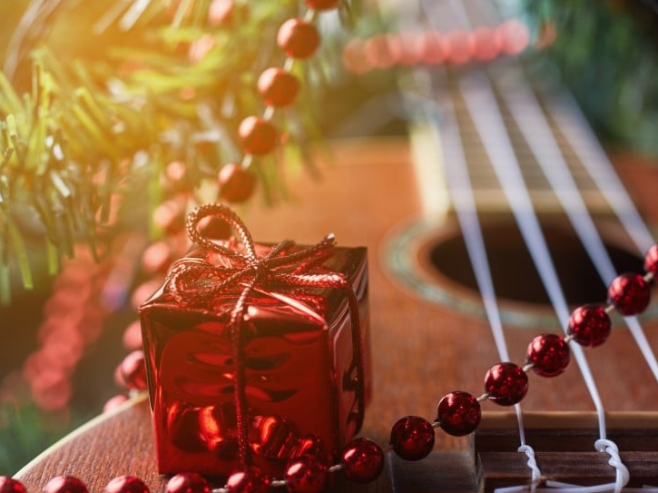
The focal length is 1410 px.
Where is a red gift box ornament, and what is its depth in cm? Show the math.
Pixel: (255, 351)
Opposite edges: (207, 472), (296, 245)
Size in pixels = sqrt((296 - 207)^2 + (472 - 245)^2) = 244 px
True size: about 3.7 cm
Depth = focal length * true size / size in pixels = 1410 * 3.7 / 244 = 21.4 cm
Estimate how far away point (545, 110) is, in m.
0.416
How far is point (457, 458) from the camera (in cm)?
23.0
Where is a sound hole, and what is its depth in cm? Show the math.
Pixel: (522, 264)
Opposite edges: (428, 255), (639, 270)
Size in pixels = sqrt((639 - 428)^2 + (270 - 255)^2) = 212 px
True size: about 5.3 cm
Depth = focal length * true size / size in pixels = 1410 * 5.3 / 212 = 35.2 cm
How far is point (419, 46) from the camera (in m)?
0.414
